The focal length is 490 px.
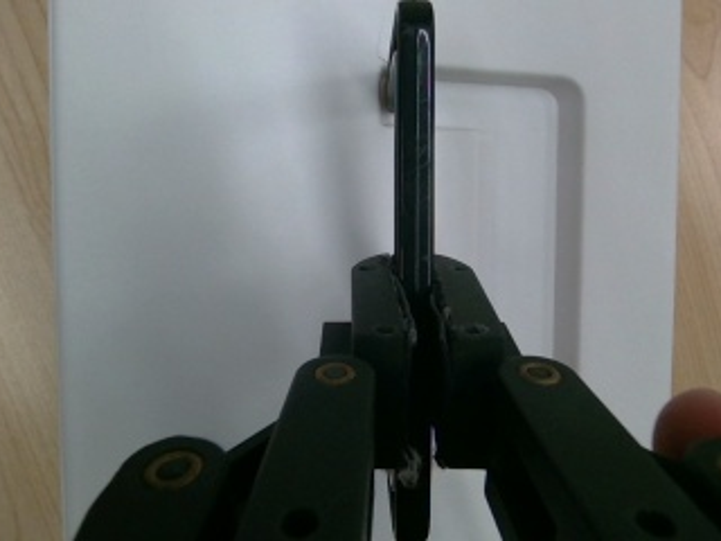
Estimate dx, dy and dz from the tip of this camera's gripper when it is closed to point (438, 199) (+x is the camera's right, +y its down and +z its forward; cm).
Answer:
(1.7, -3.1, 6.0)

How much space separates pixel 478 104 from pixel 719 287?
0.401 feet

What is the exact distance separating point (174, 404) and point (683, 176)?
20.5 centimetres

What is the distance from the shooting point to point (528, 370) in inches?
2.92

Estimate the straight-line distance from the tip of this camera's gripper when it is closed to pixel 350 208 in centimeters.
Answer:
6.5

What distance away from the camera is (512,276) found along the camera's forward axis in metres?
0.179

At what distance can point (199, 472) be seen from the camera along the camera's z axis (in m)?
0.058

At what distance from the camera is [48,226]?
15.5 cm

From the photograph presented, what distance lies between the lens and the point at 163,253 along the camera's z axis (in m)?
0.161

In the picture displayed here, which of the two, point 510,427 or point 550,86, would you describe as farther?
point 550,86

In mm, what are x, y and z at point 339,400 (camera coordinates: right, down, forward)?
(-3, 18, 68)

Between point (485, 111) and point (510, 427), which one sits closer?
point (510, 427)

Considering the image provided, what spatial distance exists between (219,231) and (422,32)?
99 mm

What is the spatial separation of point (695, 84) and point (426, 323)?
16.6 cm

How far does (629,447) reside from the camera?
0.186 feet

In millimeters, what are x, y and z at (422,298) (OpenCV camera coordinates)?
(12, 5, 94)

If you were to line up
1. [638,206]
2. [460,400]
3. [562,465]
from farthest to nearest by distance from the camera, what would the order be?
[638,206], [460,400], [562,465]

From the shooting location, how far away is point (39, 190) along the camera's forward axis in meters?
0.154

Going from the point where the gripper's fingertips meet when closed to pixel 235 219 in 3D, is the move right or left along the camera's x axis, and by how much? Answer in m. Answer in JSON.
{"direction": "left", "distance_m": 0.052}

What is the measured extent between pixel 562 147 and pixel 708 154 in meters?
0.062

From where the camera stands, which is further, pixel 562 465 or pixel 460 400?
pixel 460 400

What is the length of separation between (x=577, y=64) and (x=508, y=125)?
0.035 metres

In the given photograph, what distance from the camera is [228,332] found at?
0.544 feet

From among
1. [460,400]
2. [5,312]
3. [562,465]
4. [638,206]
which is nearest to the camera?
[562,465]

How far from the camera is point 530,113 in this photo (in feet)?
0.572

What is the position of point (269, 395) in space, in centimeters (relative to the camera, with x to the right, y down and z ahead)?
(-3.2, 4.3, 17.0)

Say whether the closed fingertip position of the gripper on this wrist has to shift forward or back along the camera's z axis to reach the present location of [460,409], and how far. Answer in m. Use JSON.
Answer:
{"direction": "back", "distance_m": 0.034}
